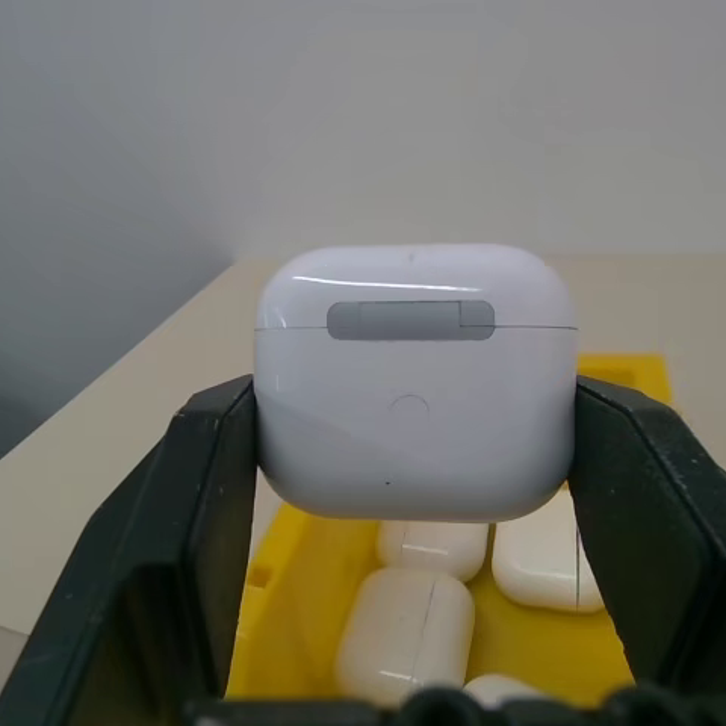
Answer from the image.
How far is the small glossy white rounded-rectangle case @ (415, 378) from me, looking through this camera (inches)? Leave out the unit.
3.4
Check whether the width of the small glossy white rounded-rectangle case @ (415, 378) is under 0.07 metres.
yes
